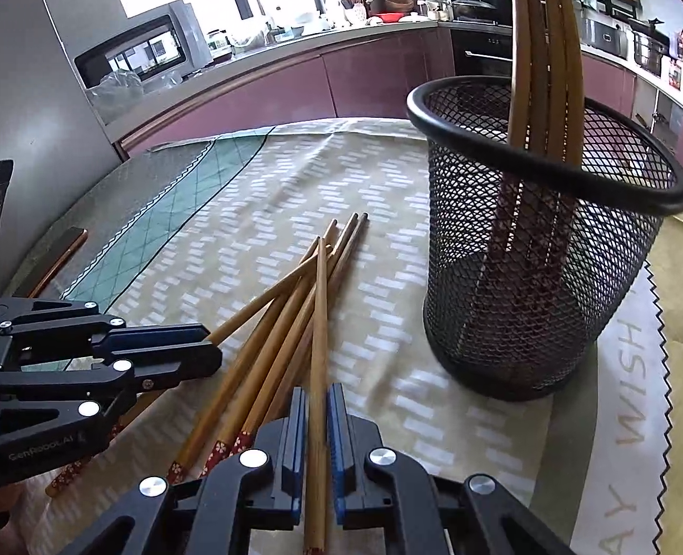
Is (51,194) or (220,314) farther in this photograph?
(51,194)

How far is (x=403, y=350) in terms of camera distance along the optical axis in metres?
0.14

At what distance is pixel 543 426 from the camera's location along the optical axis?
0.324 ft

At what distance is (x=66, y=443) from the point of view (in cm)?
6.4

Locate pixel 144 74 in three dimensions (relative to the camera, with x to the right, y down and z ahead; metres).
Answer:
(-0.487, -0.554, 0.604)

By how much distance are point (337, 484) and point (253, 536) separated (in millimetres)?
56

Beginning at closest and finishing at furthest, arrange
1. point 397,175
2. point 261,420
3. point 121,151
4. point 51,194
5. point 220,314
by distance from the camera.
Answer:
point 261,420, point 220,314, point 397,175, point 51,194, point 121,151

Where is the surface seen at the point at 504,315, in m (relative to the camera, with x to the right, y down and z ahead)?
(0.049, 0.010, 0.088)

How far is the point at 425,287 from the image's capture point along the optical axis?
0.518 feet

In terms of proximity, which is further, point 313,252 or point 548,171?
point 313,252

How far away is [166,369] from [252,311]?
2.05 inches

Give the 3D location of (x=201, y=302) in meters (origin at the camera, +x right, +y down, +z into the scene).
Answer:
(-0.083, 0.013, 0.179)

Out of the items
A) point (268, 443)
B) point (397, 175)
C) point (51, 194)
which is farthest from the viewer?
point (51, 194)

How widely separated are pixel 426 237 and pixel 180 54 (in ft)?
2.90

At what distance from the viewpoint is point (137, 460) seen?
0.11 metres

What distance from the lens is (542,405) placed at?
10.5 cm

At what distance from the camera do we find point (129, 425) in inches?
5.00

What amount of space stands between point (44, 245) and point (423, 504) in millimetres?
498

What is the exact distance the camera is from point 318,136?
0.29 metres

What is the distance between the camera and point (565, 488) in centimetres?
7.9

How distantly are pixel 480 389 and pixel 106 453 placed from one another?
185 millimetres

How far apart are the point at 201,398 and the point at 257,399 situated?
0.03m
